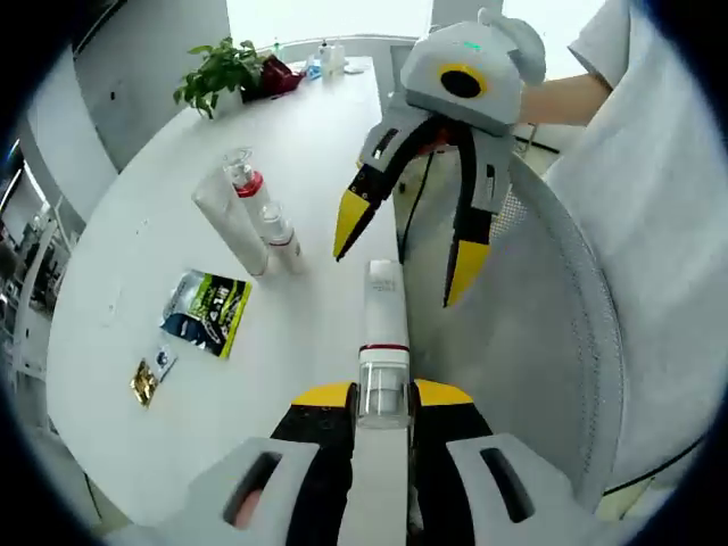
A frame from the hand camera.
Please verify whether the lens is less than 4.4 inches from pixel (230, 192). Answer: No
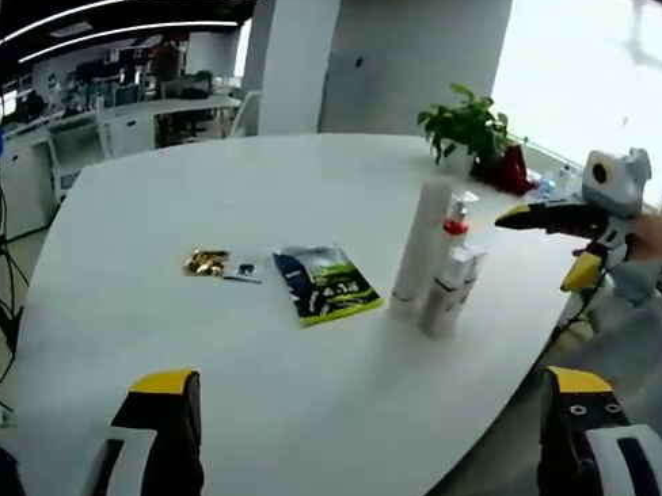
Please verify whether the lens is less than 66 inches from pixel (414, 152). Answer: Yes
